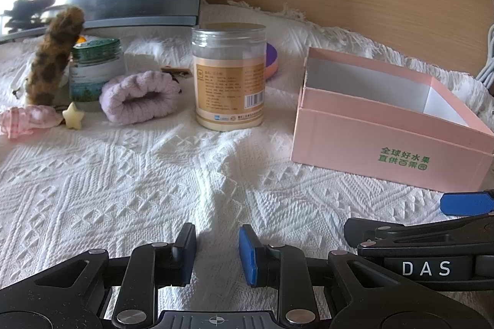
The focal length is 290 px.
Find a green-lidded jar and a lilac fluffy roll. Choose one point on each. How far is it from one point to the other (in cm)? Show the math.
Green-lidded jar: at (96, 69), depth ≈ 30.5 cm
Lilac fluffy roll: at (137, 98), depth ≈ 30.2 cm
Offset in the image plane ≈ 6.8 cm
Depth offset = 30.5 − 30.2 = 0.3 cm
Distance = √(offset in the image plane² + depth offset²) = √(6.8² + 0.3²) = 6.8 cm
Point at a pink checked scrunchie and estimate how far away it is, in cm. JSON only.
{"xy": [26, 118], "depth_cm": 27.3}
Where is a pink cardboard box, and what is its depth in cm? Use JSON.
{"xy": [395, 141], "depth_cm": 19.5}
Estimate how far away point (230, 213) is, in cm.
18.7
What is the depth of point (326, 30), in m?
0.411
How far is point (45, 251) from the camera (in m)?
0.150
